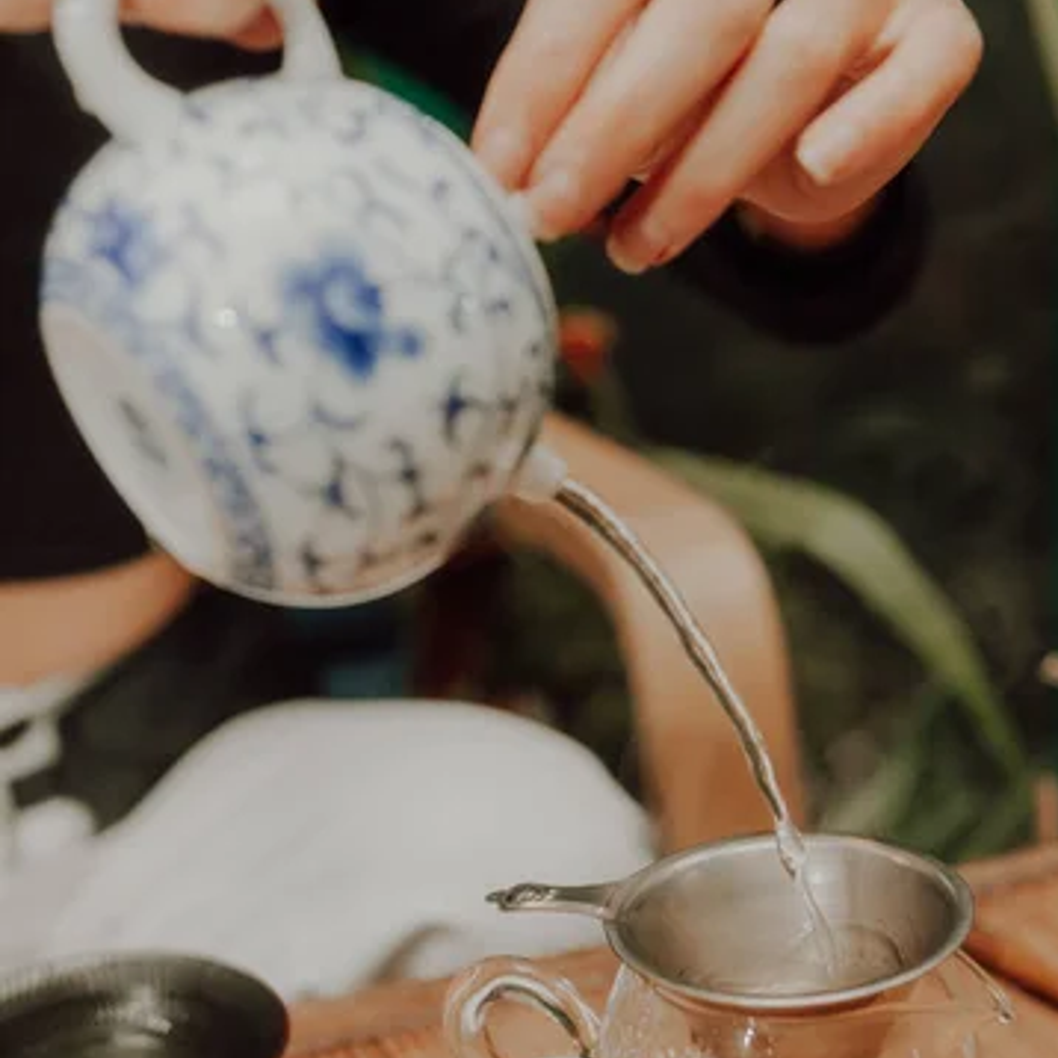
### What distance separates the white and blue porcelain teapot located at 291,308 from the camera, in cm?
Around 51.7 centimetres.

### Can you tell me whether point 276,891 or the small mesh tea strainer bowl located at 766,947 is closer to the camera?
Should be the small mesh tea strainer bowl located at 766,947.

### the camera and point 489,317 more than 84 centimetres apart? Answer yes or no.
No

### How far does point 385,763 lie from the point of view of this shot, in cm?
It's 92.6 centimetres away.

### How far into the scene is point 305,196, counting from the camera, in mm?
Roughly 521 millimetres.

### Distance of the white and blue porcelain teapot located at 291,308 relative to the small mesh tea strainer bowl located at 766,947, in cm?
Close to 17.3 centimetres.

